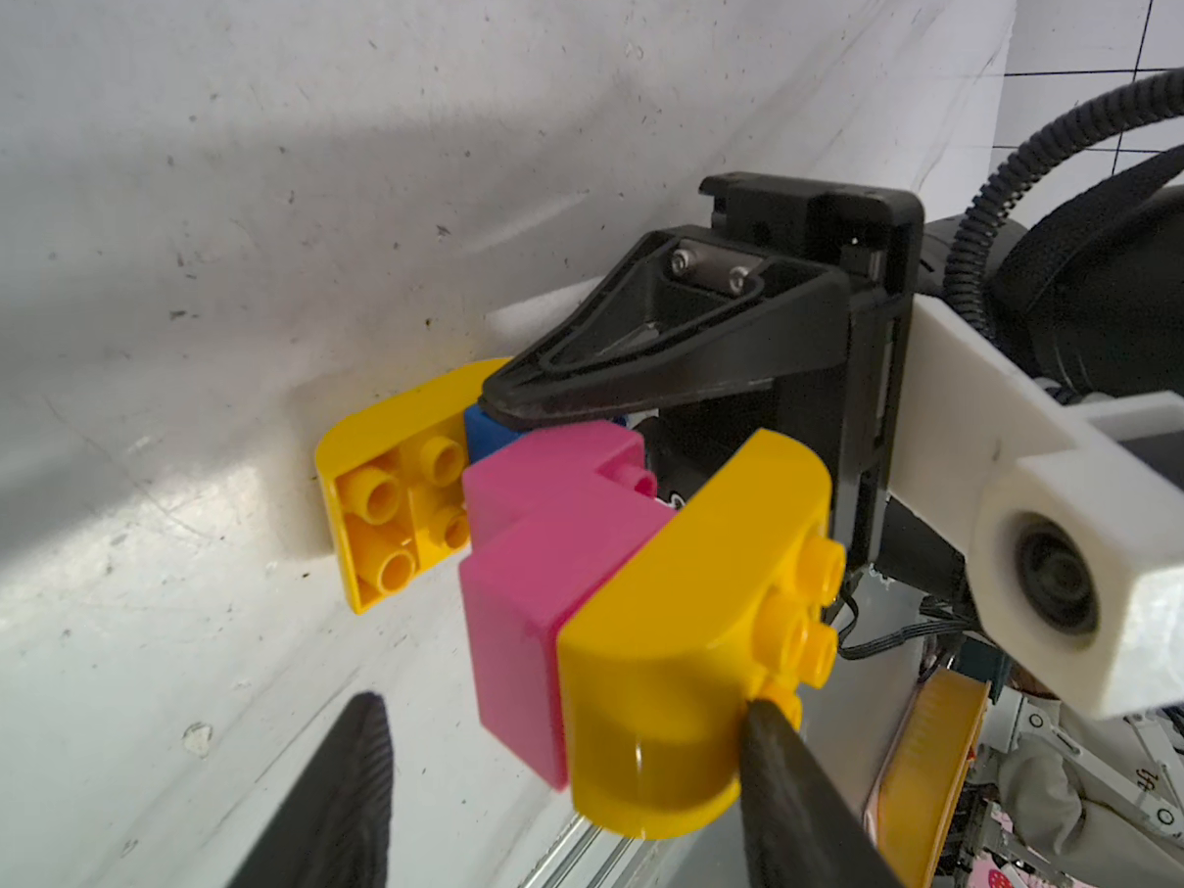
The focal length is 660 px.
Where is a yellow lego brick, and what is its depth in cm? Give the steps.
Pixel: (701, 632)
Edge pixels: (572, 790), (824, 536)
Size in the image = sqrt((824 - 572)**2 + (790 - 536)**2) = 358 px
Real size ~ 5.0 cm
Distance from the camera = focal length * real size / size in the image = 660 * 5.0 / 358 = 9.2 cm
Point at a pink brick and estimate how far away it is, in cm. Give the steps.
Pixel: (564, 510)
Edge pixels: (480, 719), (596, 422)
Size in the image = sqrt((596 - 480)**2 + (719 - 422)**2) = 319 px
Real size ~ 5.6 cm
Distance from the camera = focal length * real size / size in the image = 660 * 5.6 / 319 = 11.6 cm
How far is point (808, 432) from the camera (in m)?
0.166
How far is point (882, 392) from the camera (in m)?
0.167
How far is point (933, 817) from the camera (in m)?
0.674
